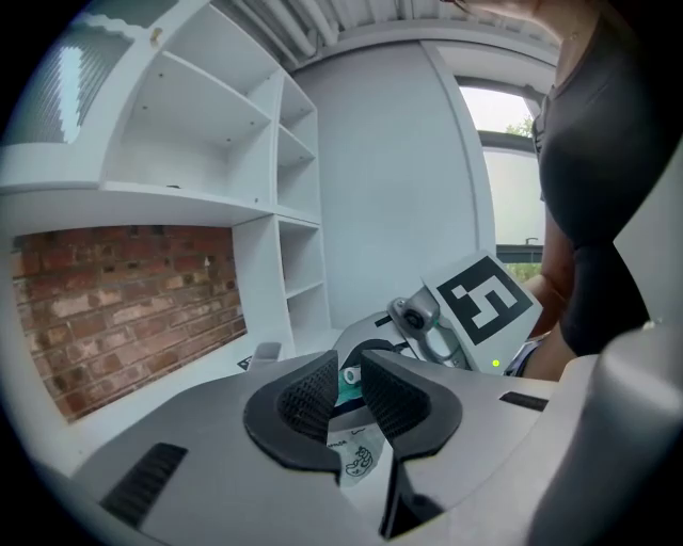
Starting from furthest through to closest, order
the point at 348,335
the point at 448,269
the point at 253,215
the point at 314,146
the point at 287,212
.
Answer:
the point at 314,146
the point at 287,212
the point at 253,215
the point at 348,335
the point at 448,269

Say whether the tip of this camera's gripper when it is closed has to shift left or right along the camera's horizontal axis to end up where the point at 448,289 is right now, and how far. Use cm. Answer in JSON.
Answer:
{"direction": "right", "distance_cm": 6.9}

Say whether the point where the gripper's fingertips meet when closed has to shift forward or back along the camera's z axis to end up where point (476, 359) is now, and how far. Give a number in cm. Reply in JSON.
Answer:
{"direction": "back", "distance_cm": 3.3}

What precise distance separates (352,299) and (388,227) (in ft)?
1.259

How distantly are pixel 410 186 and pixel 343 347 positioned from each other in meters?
0.779

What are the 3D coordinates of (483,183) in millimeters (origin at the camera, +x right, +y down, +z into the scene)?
(677, -442, 589)

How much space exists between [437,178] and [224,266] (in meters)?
1.022

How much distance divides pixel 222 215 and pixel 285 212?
188 mm

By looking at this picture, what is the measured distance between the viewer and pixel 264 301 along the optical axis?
50.4cm

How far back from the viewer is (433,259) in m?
0.694

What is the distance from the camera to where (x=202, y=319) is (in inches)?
18.42

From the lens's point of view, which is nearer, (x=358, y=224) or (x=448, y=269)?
(x=448, y=269)

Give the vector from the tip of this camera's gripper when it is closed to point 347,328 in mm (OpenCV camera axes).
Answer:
(-7, 0, 41)

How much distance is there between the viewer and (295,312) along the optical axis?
2.630 ft

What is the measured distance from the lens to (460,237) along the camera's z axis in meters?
0.656

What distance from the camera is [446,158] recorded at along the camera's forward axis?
617 millimetres

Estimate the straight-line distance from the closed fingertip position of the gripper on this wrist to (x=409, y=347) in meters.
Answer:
0.047

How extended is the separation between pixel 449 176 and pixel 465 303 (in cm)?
83.2

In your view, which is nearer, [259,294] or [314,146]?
[259,294]

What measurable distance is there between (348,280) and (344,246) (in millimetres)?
167

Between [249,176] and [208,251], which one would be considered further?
[208,251]

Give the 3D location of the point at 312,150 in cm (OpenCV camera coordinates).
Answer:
(-15.7, -57.2, 63.7)

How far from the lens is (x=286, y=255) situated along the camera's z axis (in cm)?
76.9

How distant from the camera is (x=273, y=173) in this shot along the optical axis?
0.421m

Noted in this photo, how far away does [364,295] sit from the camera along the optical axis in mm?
774

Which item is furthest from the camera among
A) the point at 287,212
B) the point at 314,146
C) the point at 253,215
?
the point at 314,146

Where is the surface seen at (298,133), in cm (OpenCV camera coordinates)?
(-24.4, -71.6, 65.5)
